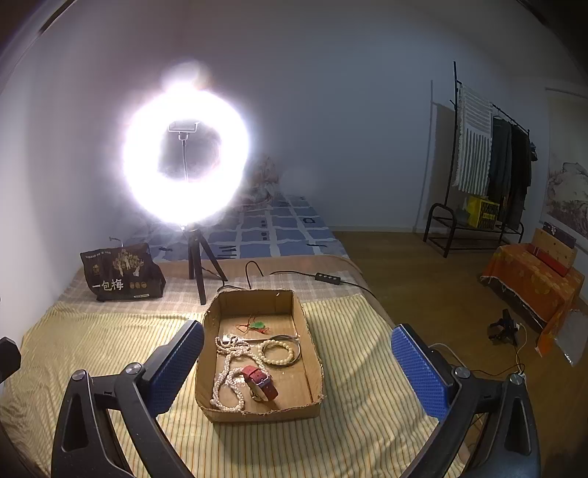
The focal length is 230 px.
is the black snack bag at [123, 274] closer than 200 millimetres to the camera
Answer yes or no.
No
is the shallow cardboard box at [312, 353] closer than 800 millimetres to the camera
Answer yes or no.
Yes
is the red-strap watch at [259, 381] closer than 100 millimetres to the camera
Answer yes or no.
No
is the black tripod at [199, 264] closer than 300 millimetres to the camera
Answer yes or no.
No
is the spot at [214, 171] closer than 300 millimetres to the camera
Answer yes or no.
No
